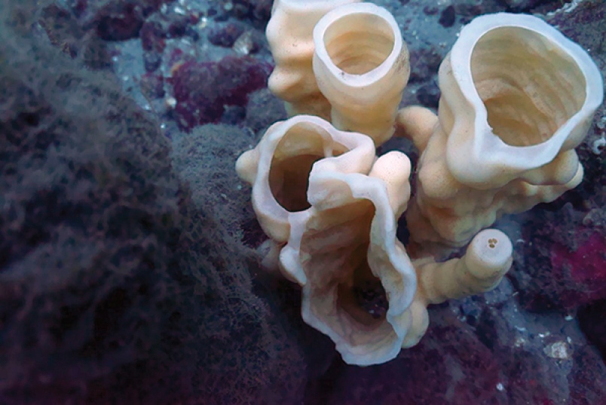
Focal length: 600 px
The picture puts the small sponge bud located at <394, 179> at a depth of 499mm.
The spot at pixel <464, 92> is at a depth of 474mm.
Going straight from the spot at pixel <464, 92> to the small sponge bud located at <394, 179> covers 89mm.
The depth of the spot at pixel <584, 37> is 719mm.
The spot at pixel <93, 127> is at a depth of 441mm.
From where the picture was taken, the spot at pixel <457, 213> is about 561mm away.
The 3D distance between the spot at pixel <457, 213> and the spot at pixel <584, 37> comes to 324mm.
